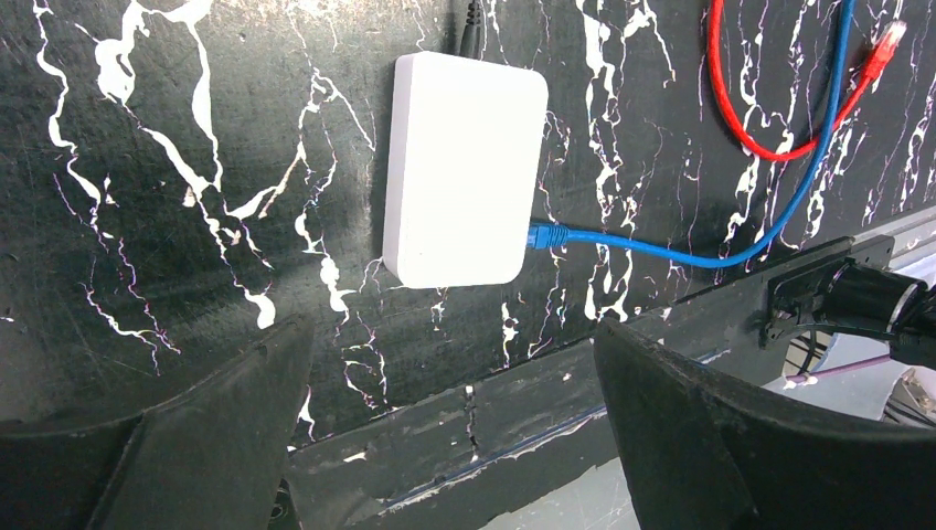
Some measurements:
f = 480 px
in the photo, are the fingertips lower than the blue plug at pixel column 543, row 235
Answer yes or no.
Yes
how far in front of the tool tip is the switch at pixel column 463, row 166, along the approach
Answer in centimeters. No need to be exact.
Roughly 9 centimeters
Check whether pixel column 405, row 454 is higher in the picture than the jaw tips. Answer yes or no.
No
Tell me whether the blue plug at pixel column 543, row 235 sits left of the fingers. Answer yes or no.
No
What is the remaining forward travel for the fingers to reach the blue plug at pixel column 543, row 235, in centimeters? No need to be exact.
Roughly 11 centimeters
